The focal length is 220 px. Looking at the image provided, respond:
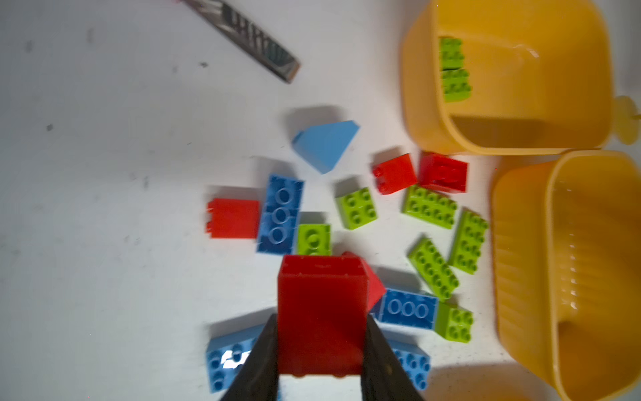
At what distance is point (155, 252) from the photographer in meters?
0.190

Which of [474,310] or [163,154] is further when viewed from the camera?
[474,310]

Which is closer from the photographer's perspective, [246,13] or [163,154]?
[163,154]

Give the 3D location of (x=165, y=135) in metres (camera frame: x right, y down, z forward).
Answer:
(-0.132, -0.048, 0.195)

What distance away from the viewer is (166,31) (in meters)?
0.197

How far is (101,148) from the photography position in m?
0.182

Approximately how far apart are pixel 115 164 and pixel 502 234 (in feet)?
1.297

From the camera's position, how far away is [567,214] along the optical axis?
12.30 inches

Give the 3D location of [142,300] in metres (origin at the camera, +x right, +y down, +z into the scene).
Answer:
(-0.146, 0.081, 0.186)

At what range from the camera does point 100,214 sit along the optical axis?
181mm

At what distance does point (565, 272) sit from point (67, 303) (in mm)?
552

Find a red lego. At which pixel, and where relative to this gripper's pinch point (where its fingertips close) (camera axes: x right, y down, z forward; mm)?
(322, 312), offset (2, -12, -14)

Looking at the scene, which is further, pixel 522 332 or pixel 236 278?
pixel 522 332

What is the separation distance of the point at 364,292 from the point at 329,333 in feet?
0.063

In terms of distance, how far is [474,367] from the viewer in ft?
0.886

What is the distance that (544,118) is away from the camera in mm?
306

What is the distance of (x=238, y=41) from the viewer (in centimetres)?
20.4

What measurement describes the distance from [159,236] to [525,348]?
381mm
